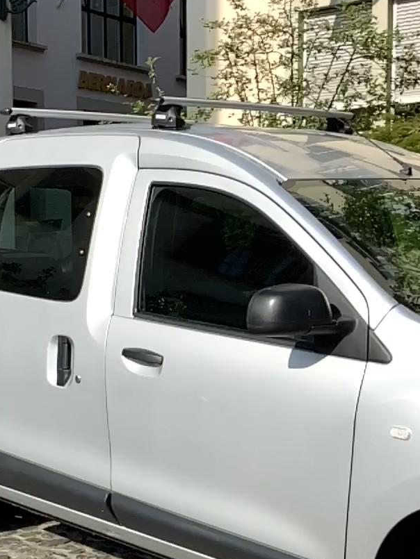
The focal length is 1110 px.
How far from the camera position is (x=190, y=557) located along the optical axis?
4030mm

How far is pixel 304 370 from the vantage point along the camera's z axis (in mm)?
3212

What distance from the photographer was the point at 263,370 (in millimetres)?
3319

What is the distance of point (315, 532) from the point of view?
3.19m

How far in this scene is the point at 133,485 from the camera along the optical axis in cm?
374

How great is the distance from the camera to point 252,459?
335 centimetres
